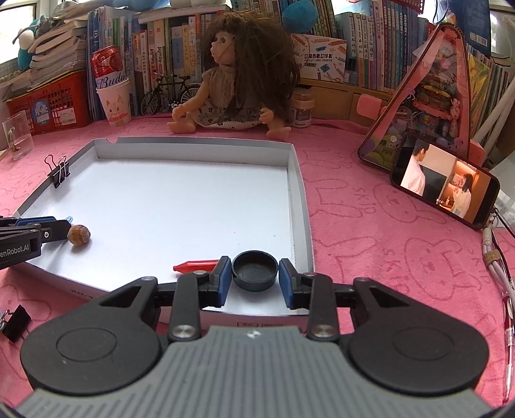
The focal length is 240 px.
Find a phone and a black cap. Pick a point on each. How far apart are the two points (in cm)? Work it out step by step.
Phone: at (446, 186), depth ≈ 24.4 cm
Black cap: at (255, 271), depth ≈ 16.2 cm
Offset across the image ≈ 26.5 cm
Depth offset = 24.4 − 16.2 = 8.2 cm
Distance = √(offset across the image² + depth offset²) = √(26.5² + 8.2²) = 27.7 cm
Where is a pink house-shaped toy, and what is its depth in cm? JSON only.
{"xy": [428, 106], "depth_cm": 24.7}
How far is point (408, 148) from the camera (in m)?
0.27
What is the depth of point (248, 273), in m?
0.16
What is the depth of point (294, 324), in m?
0.12
